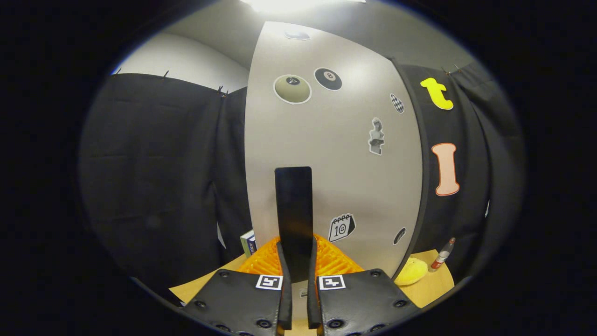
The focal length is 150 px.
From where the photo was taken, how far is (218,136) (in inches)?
37.09

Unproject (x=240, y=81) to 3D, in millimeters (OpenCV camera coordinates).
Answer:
(-831, -1400, 1551)

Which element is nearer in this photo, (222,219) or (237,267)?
(237,267)

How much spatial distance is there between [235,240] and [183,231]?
36.9 centimetres

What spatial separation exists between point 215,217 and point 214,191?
0.203 meters

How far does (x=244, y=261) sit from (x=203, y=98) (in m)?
1.305

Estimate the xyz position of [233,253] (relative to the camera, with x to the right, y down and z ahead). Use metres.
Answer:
(-0.499, 0.649, 0.875)

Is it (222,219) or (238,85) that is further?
(238,85)

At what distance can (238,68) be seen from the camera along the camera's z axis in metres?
1.482

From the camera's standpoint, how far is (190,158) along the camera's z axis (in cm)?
78.4

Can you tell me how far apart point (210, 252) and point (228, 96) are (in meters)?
1.330

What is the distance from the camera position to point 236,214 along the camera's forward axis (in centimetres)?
87.1

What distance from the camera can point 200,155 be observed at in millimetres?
845

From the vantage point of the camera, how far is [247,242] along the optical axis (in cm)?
53.7

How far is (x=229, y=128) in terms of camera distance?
913 mm

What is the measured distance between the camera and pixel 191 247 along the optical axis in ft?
2.167

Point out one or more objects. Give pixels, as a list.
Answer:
- small red-capped bottle (442, 255)
- shoe cabinet door (336, 154)
- light wooden table (433, 289)
- flat black handle (293, 205)

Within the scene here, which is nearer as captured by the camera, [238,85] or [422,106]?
[422,106]
